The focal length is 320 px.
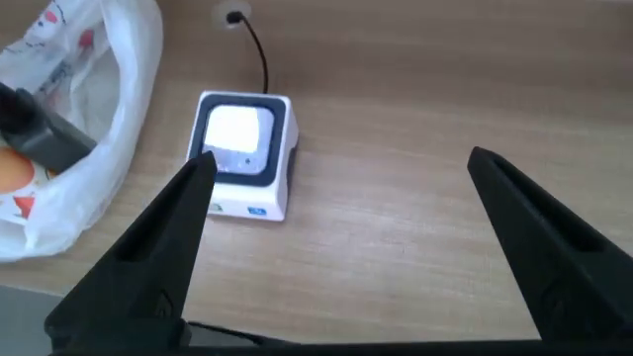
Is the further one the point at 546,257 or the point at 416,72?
the point at 416,72

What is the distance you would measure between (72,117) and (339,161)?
0.334m

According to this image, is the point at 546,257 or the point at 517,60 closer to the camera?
the point at 546,257

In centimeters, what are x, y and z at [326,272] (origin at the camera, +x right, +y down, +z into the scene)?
(1.0, 9.6, 32.6)

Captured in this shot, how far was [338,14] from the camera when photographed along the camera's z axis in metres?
0.498

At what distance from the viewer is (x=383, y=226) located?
1.134 ft

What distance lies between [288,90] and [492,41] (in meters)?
0.309

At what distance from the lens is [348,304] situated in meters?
0.312

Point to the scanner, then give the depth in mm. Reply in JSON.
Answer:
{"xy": [242, 153], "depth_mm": 312}

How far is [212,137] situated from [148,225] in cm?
24.0

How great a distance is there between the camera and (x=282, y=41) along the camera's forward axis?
47.0cm

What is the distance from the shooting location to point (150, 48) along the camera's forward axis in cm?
38.4

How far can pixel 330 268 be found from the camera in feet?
1.073

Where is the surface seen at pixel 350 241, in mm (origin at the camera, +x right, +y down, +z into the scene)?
(36, 68, 339)

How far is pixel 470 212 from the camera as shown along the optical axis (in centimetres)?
35.3

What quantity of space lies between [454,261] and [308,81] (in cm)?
28.4

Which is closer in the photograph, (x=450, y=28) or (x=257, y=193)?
(x=257, y=193)

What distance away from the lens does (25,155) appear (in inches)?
11.58

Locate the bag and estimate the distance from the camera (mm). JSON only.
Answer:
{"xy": [135, 94], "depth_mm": 352}
